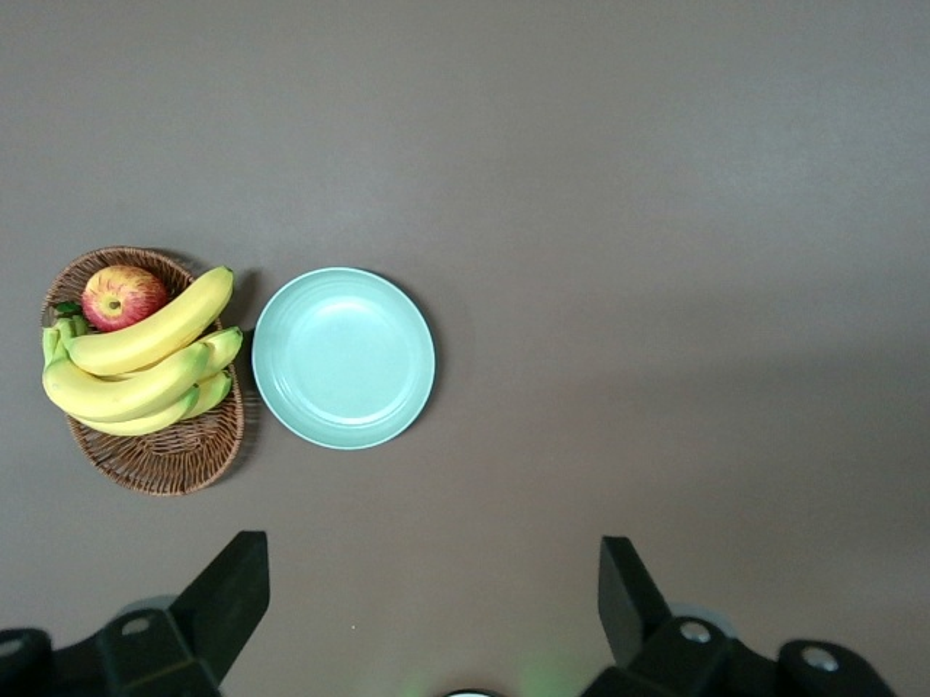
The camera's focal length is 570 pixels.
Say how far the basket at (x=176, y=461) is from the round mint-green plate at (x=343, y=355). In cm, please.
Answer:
23.4cm
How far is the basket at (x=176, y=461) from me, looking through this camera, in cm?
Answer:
64.4cm
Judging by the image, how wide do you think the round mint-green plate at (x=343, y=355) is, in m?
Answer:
0.198m
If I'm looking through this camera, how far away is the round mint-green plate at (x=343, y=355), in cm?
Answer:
62.2cm
